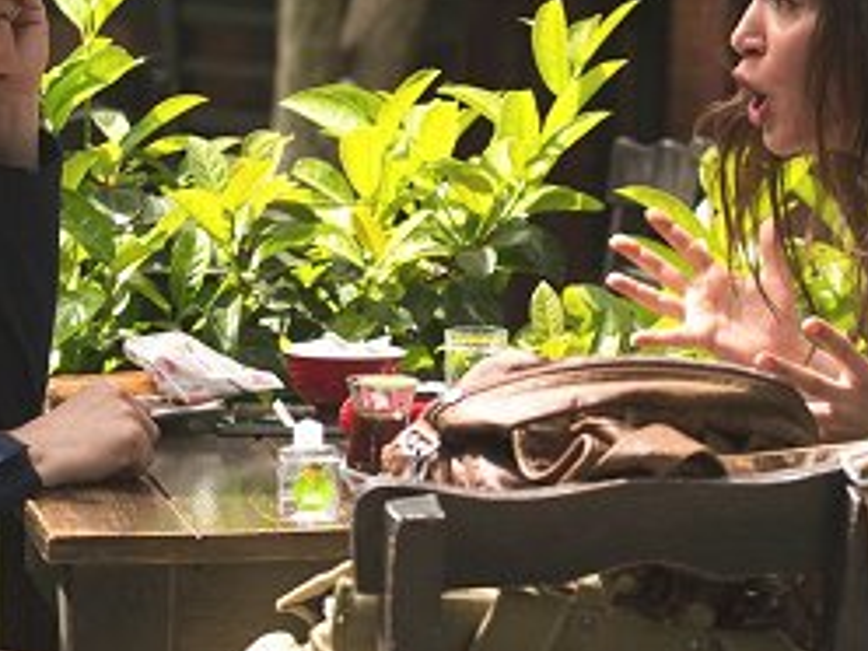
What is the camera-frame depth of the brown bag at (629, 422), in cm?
494.8
